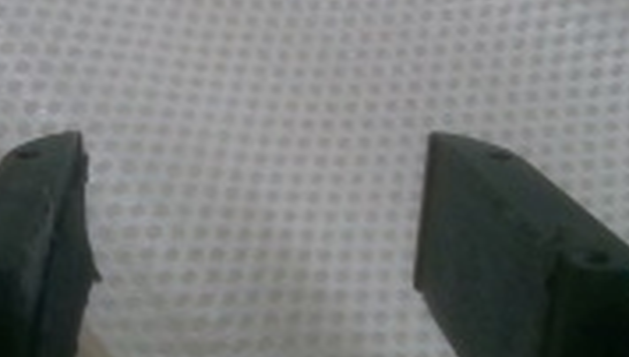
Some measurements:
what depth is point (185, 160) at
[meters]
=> ~0.170 meters.
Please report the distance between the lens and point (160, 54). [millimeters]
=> ~181 millimeters.
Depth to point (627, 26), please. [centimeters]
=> ~20.0 centimeters.
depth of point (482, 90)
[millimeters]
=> ~191 millimeters.
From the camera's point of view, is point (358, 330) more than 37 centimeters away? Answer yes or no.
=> No.
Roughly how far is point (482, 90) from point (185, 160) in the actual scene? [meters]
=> ~0.073 meters.
